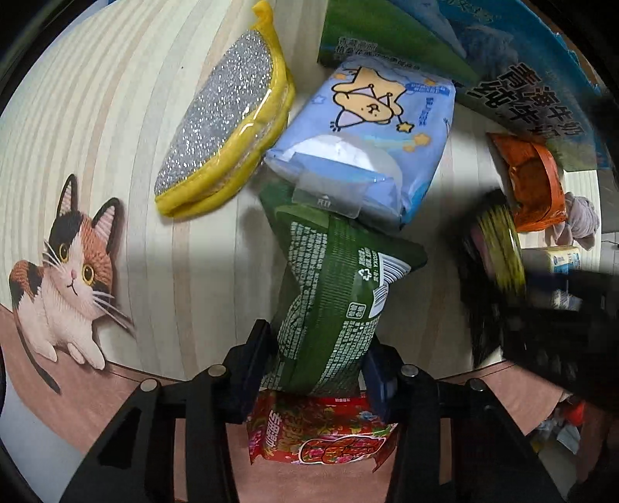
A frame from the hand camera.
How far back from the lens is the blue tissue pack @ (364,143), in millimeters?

about 100 millimeters

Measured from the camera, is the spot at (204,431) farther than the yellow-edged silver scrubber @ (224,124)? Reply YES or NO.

NO

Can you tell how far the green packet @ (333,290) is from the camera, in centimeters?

about 8.8 centimeters

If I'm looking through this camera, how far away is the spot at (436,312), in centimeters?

about 14.8 centimeters

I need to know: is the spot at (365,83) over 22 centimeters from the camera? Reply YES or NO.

NO

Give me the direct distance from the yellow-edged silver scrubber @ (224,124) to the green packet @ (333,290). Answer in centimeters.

about 10.1 centimeters

